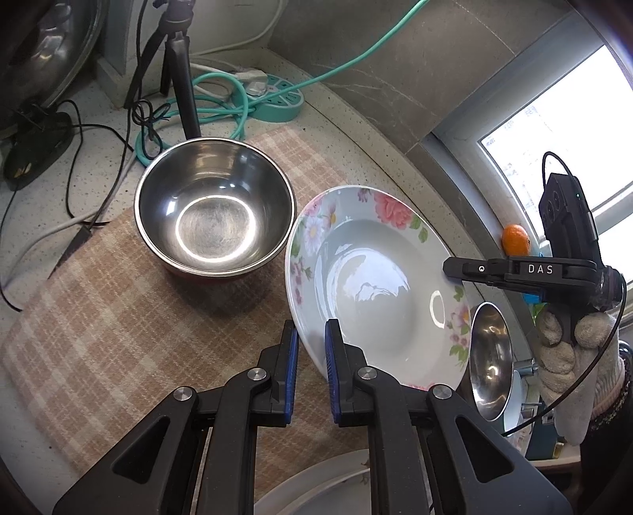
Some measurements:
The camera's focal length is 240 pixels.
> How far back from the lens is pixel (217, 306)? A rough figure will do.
about 0.18 meters
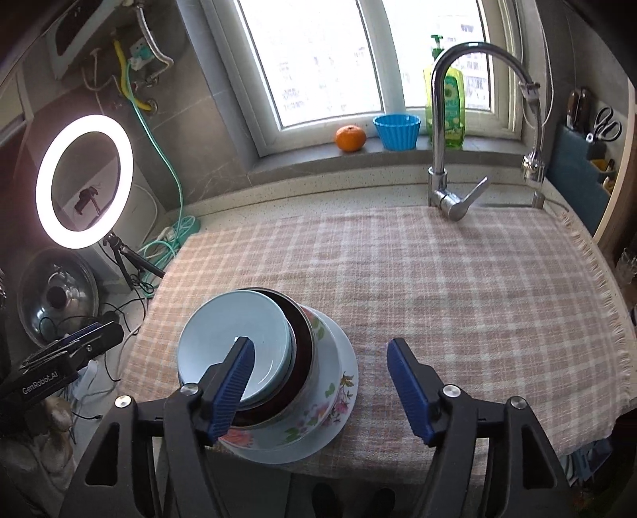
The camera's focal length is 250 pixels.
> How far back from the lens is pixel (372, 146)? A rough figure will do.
about 0.54 meters
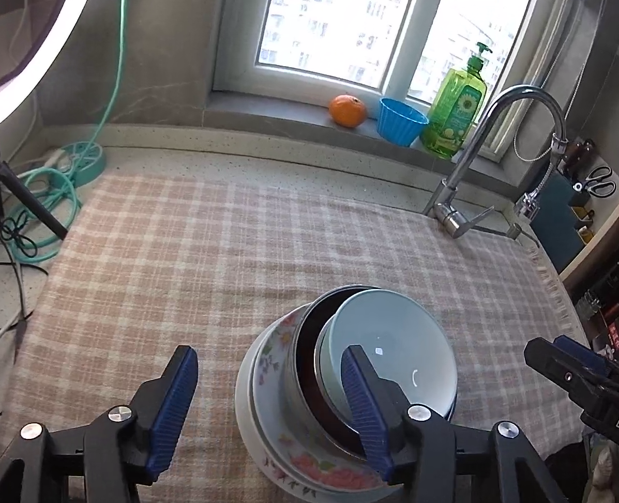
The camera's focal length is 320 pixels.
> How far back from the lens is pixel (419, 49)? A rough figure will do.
about 0.58 meters
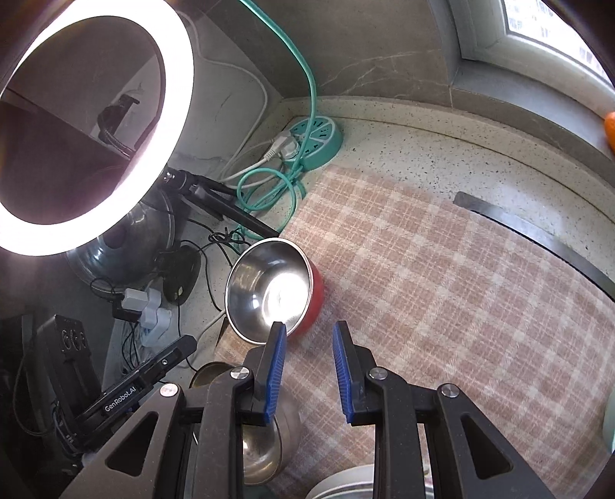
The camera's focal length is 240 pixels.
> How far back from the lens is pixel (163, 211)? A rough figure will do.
about 0.49 meters
